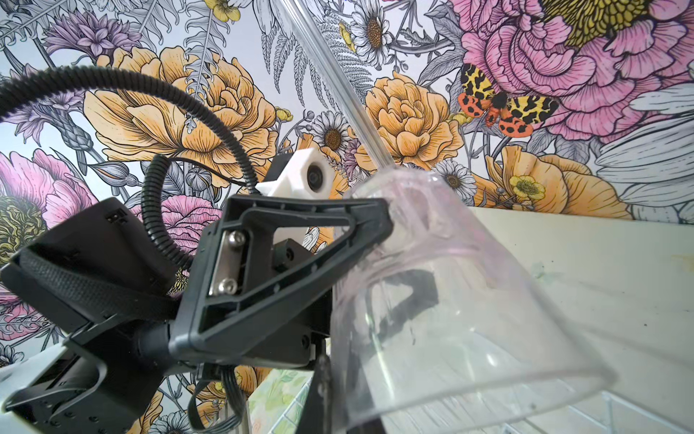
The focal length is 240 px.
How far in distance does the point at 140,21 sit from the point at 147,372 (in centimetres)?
62.2

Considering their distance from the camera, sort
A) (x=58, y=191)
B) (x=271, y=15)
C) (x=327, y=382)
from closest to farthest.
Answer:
(x=327, y=382) → (x=58, y=191) → (x=271, y=15)

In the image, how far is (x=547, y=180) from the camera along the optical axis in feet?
1.44

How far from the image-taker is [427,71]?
467mm

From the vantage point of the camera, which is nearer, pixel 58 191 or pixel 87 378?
pixel 87 378

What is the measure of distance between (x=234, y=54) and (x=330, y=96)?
0.24 metres

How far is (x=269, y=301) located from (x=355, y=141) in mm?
690

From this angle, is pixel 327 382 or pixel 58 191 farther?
pixel 58 191

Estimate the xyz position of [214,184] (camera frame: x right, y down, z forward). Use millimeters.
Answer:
(-298, -100, 575)

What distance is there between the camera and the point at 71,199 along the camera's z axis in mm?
472

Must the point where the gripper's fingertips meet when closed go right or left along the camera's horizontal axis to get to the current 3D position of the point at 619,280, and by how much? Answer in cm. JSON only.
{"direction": "right", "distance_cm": 37.8}

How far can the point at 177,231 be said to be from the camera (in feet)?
1.83

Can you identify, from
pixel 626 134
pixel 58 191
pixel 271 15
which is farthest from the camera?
pixel 271 15

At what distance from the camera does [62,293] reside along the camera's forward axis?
0.12 meters

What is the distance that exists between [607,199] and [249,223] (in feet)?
1.80

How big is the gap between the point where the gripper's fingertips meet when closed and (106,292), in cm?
13.0

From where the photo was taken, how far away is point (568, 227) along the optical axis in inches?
16.47

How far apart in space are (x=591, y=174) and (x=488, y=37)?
0.26 metres

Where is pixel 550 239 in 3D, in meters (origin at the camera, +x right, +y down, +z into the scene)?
(0.365, 0.016, 0.421)

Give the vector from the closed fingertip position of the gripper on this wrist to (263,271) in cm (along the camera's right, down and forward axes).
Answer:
(-3.4, -3.3, 1.6)

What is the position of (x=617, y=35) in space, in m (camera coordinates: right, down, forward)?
(0.310, -0.204, 0.273)

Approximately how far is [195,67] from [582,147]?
0.72 metres

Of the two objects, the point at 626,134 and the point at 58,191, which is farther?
the point at 58,191

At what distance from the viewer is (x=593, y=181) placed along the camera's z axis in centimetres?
38.6

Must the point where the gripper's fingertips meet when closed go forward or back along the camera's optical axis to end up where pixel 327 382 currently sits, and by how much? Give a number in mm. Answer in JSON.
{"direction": "back", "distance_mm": 18}

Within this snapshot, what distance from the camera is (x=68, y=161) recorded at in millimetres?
462

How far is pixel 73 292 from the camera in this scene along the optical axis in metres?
0.12
